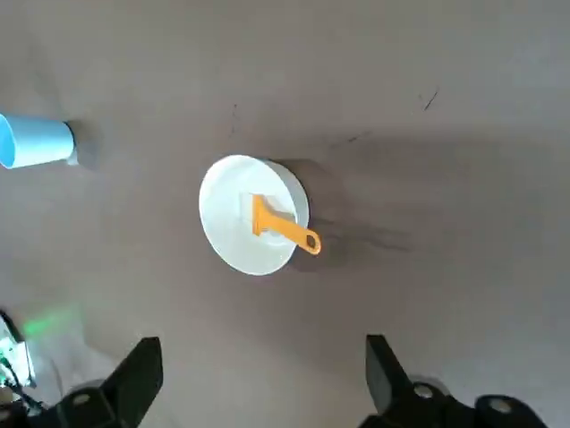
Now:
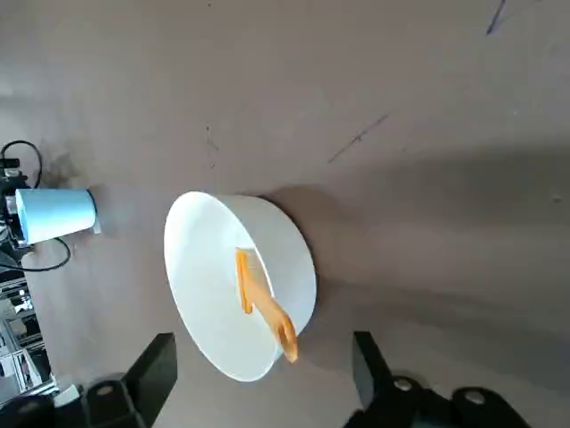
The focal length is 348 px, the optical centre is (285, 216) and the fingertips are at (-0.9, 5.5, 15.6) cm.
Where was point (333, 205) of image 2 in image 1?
[329, 175]
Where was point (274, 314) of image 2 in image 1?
[303, 232]
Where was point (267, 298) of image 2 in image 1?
[290, 223]
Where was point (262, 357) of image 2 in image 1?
[270, 262]
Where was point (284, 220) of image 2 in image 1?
[296, 180]
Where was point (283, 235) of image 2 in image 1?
[297, 189]
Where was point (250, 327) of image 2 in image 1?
[258, 244]
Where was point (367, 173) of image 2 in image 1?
[354, 160]
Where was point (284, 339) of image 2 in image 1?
[310, 245]
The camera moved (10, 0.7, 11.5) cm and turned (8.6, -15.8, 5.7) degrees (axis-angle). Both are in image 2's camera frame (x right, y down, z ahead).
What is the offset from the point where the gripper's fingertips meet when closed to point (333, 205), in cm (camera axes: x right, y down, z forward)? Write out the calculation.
Match in image 1: (329, 175)
Lens distortion: small
Without the rotation = (329, 175) rotated by (-8.6, 15.8, -5.7) degrees = (430, 217)
Shift in x = 430 - 333 = 97 px
Pixels from centre = 430 - 285 = 145 px
Depth = (focal length * move right - pixels from centre * move ahead) / shift = (348 * 10 - 145 * 11.5) / 97 = (3480 - 1667.5) / 97 = 1812.5 / 97 = 18.7 cm
Right of the camera = (x - centre x) * depth / focal length = (333 - 285) * 18.7 / 348 = 2.6 cm
Down from the camera = (y - centre y) * depth / focal length = (205 - 216) * 18.7 / 348 = -0.6 cm
From the fingertips = (right, down, depth) - fingertips = (2.6, -0.6, 18.7) - (-0.9, 5.5, 15.6) = (3.5, -6.1, 3.1) cm
Is that point where the fingertips would close? no
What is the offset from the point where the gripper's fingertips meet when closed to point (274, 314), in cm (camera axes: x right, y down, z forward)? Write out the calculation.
Match in image 1: (303, 232)
Lens distortion: small
Without the rotation = (303, 232) rotated by (-8.6, 15.8, -5.7) degrees = (409, 281)
Shift in x = 409 - 274 = 135 px
Pixels from centre = 409 - 285 = 124 px
Depth = (focal length * move right - pixels from centre * move ahead) / shift = (348 * 10 - 124 * 11.5) / 135 = (3480 - 1426) / 135 = 2054 / 135 = 15.2 cm
Right of the camera = (x - centre x) * depth / focal length = (274 - 285) * 15.2 / 348 = -0.5 cm
Down from the camera = (y - centre y) * depth / focal length = (314 - 216) * 15.2 / 348 = 4.3 cm
From the fingertips = (right, down, depth) - fingertips = (-0.5, 4.3, 15.2) - (-0.9, 5.5, 15.6) = (0.4, -1.2, -0.4) cm
Is that point where the fingertips would close? maybe
